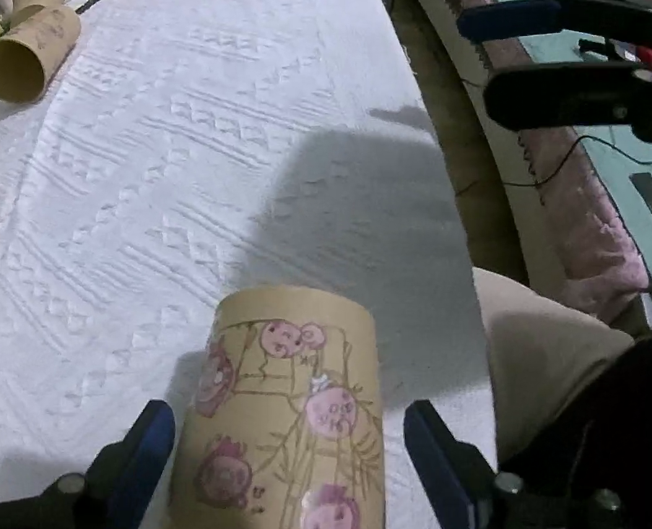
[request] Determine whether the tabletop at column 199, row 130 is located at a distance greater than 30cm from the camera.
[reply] no
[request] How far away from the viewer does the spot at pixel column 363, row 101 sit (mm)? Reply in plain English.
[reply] From where the picture was taken, the spot at pixel column 363, row 101 is about 207mm away.
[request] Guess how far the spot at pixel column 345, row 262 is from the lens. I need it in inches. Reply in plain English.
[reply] From the lens, the spot at pixel column 345, row 262 is about 6.5in away.
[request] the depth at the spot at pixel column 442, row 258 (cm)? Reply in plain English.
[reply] The camera is separated from the spot at pixel column 442, row 258 by 16.7cm.
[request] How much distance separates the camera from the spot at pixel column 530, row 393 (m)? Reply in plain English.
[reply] Along the camera's viewing axis, the spot at pixel column 530, row 393 is 0.302m out.
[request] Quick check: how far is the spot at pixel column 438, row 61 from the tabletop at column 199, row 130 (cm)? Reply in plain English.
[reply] The estimated distance from the tabletop at column 199, row 130 to the spot at pixel column 438, row 61 is 136.2cm.
